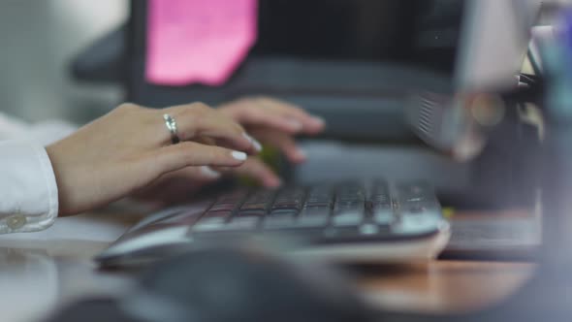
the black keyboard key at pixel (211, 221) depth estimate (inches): 23
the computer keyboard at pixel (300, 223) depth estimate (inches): 22
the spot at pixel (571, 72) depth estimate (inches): 22
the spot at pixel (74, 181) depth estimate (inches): 25
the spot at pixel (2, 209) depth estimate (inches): 25
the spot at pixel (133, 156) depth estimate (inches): 26
